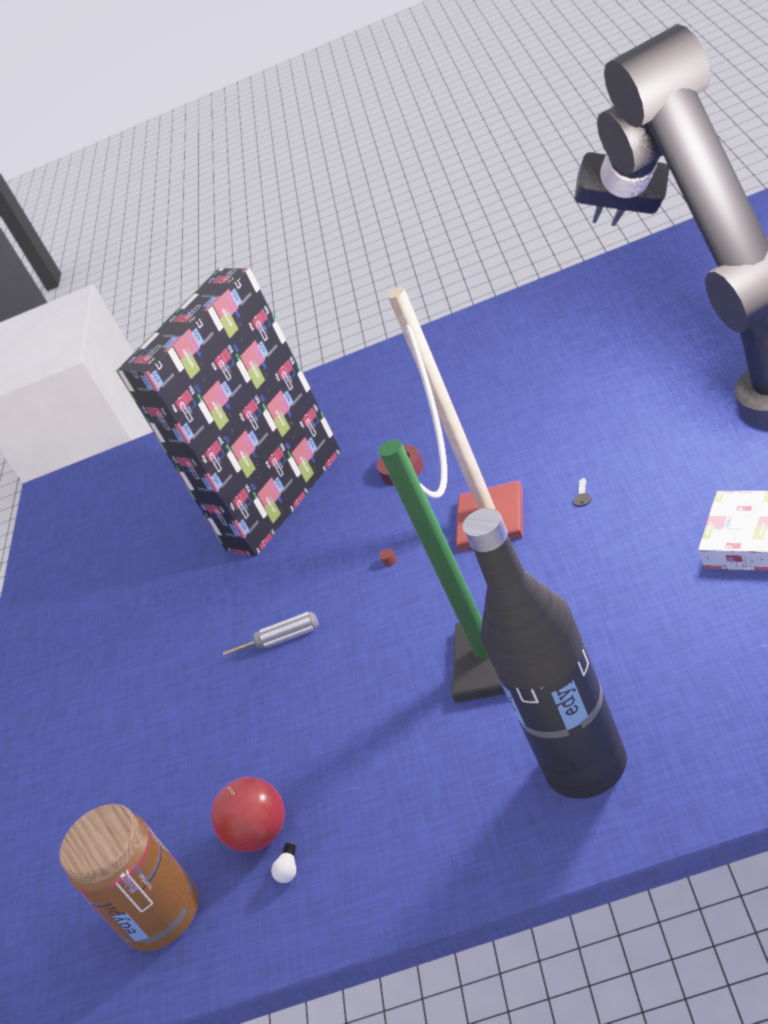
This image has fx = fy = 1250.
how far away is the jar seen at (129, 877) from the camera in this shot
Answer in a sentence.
It's roughly 108 cm from the lens.

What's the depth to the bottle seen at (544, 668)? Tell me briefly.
Estimated at 99 cm.

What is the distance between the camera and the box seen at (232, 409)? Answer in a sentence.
I'd say 146 cm.

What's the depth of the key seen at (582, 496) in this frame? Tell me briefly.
About 138 cm from the camera.

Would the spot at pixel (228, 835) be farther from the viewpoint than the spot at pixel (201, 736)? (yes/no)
No

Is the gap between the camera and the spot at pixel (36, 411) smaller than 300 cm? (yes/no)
Yes

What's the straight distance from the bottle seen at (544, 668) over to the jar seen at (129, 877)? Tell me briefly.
Looks like 40 cm.

